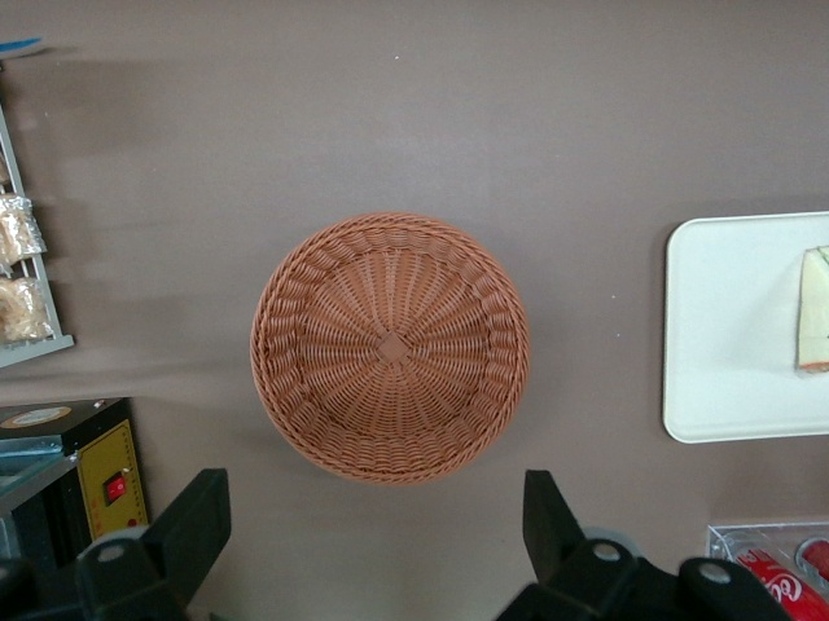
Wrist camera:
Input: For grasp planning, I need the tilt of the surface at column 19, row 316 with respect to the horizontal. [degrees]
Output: 11°
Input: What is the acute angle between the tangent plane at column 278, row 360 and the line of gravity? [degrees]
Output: 29°
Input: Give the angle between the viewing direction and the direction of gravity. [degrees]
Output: 8°
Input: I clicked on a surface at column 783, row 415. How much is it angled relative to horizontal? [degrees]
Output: 0°
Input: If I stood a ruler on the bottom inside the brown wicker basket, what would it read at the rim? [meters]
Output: 0.048 meters
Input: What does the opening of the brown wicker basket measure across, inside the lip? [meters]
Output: 0.273 meters
